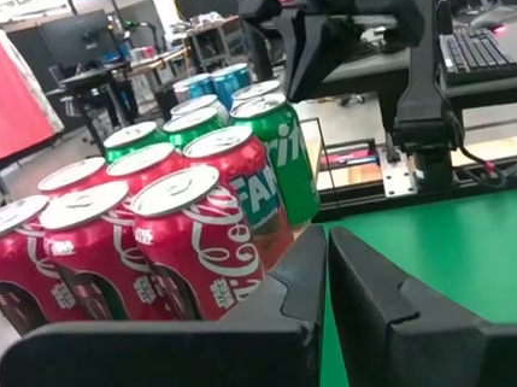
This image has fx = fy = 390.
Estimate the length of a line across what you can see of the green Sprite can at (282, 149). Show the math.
True size: about 12.6 cm
Edge pixels: (253, 99), (317, 210)
Size in pixels = sqrt((317 - 253)^2 + (210 - 99)^2) = 128 px
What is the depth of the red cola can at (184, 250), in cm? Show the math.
True size: about 5.9 cm
Edge pixels: (152, 269), (245, 218)
Size in pixels = sqrt((245 - 152)^2 + (269 - 218)^2) = 106 px
Distance from the camera = focal length * true size / size in pixels = 390 * 5.9 / 106 = 21.7 cm
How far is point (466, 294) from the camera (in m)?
0.441
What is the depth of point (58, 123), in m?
4.883
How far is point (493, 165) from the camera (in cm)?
59.5
